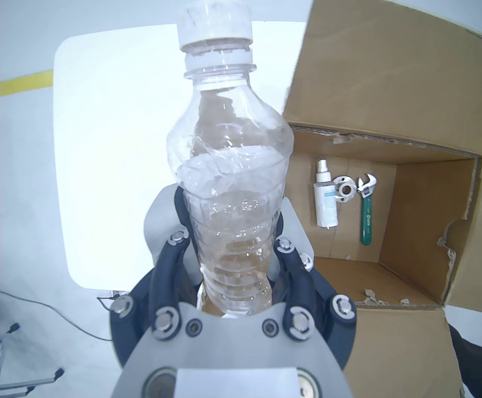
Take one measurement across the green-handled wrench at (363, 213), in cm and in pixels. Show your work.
Physical span ≈ 12.8 cm
Edges: (361, 243), (368, 173)
Apparent span = √((368 - 361)² + (243 - 173)²) = 70 px
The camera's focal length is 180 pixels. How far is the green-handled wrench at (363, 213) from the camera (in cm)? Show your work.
Depth = focal length · physical span / apparent span = 180 · 12.8 / 70 = 32.9 cm
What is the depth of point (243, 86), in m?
0.079
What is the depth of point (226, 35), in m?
0.068
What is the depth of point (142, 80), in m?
0.365
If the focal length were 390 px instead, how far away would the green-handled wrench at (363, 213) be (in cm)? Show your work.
Depth = focal length · physical span / apparent span = 390 · 12.8 / 70 = 71.3 cm
